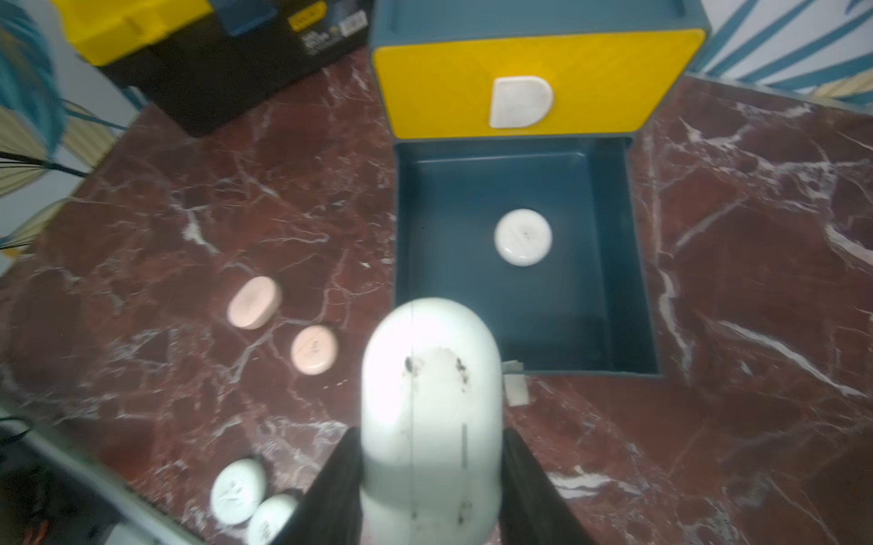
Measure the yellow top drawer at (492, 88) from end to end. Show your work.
Actual size: about 18.4 cm
Edge pixels: (383, 94), (675, 80)
Size in pixels = sqrt((675 - 383)^2 + (94 - 80)^2) = 292 px
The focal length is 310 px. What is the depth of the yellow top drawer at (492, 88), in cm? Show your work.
Depth = focal length * actual size / size in pixels = 310 * 18.4 / 292 = 19.5 cm
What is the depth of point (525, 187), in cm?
30.3
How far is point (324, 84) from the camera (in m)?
0.489
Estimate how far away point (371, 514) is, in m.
0.078
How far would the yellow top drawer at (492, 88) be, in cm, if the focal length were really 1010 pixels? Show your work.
Depth = focal length * actual size / size in pixels = 1010 * 18.4 / 292 = 63.6 cm
